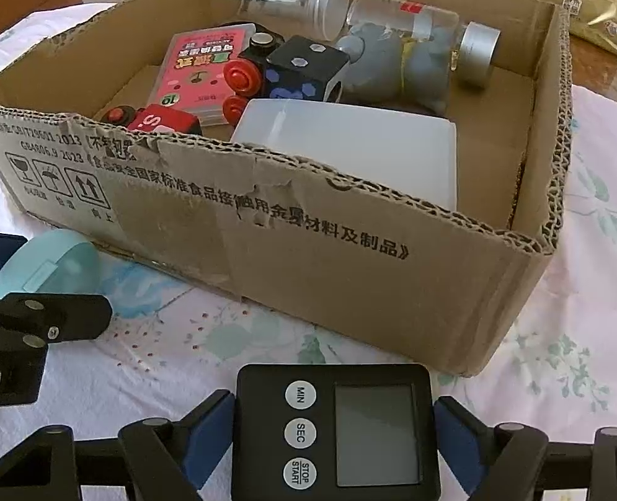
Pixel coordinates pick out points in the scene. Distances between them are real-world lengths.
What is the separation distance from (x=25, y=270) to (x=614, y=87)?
434 mm

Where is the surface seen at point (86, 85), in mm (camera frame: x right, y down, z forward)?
(-131, -99, 238)

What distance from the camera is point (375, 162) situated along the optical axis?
0.509 ft

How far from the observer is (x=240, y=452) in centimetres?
12.5

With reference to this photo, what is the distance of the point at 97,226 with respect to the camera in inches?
7.44

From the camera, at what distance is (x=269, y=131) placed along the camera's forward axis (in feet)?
0.545

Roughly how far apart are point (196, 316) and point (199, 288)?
13mm

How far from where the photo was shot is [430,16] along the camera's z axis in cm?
24.2

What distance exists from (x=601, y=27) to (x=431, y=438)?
1.435 ft

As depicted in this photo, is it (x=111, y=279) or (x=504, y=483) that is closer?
(x=504, y=483)

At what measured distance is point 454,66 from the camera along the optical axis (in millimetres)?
249

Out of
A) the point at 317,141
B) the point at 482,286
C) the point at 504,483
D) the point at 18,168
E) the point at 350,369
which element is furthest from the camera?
the point at 18,168

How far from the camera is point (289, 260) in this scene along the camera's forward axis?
0.477 feet

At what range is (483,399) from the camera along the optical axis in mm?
155

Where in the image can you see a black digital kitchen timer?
(336, 438)

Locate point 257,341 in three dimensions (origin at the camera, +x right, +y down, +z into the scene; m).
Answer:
(-0.020, 0.035, 0.174)

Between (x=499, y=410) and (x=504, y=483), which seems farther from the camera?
(x=499, y=410)

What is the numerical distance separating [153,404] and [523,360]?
144 mm
